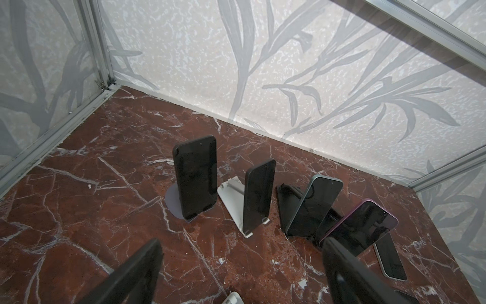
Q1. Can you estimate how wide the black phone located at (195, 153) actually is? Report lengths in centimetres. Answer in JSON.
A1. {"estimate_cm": 7.1}

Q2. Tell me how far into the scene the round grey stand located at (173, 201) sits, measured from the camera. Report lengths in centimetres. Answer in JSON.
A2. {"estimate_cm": 35.4}

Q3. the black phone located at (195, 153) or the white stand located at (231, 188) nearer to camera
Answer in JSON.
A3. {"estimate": "black phone"}

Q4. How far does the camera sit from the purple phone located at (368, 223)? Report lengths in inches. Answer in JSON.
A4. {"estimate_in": 13.2}

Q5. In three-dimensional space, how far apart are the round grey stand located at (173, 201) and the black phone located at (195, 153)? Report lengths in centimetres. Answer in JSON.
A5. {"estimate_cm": 14.7}

